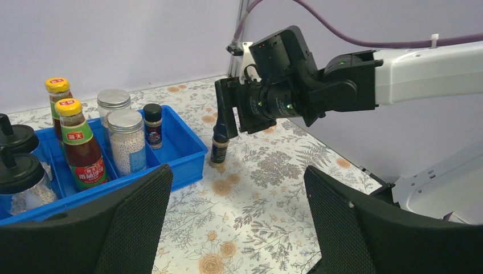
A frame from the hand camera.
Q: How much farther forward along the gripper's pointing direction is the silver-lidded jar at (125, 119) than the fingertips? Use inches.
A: 8.4
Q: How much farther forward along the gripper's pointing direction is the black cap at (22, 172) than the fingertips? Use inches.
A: 4.2
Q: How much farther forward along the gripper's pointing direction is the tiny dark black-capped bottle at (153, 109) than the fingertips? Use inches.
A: 12.4
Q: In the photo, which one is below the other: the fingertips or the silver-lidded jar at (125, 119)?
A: the fingertips
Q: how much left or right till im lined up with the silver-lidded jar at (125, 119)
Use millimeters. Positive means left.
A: +201
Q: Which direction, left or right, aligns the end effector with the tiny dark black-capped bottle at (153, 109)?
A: left
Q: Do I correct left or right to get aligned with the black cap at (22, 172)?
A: left
